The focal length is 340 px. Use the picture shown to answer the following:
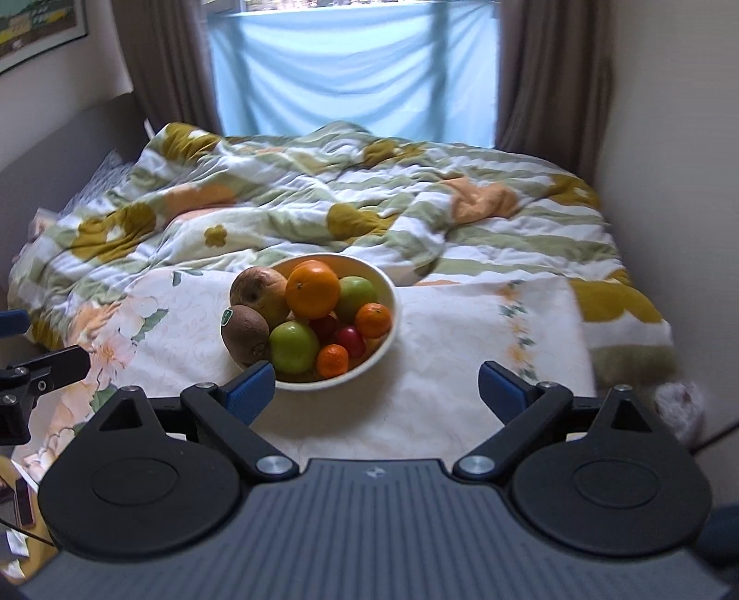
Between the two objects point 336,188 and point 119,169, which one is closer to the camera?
point 336,188

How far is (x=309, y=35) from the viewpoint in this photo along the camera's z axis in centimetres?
118.8

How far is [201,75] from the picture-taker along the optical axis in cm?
116.9

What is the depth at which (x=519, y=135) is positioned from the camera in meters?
1.204

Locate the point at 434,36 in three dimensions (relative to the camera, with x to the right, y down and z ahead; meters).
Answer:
(0.250, -1.018, 1.134)

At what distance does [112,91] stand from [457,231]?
5.565 feet

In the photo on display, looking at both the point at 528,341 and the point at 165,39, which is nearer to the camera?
the point at 528,341

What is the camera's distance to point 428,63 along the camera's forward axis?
1.223m

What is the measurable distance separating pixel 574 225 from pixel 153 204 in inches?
48.40

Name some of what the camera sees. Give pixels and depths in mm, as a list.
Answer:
- white bowl [388,286]: 390 mm
- pale floral cloth [462,351]: 362 mm
- kiwi [246,333]: 304 mm
- brown pear [259,291]: 348 mm

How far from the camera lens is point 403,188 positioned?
972 mm

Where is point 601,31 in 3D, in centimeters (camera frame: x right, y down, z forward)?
(81.5, -90.7, 77.0)

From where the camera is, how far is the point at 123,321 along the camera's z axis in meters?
0.405

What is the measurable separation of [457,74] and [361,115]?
0.468 m

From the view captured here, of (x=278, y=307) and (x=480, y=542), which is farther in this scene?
(x=278, y=307)

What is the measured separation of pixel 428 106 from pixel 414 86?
0.113 metres

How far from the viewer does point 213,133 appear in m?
1.385

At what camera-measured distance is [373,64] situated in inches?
49.45
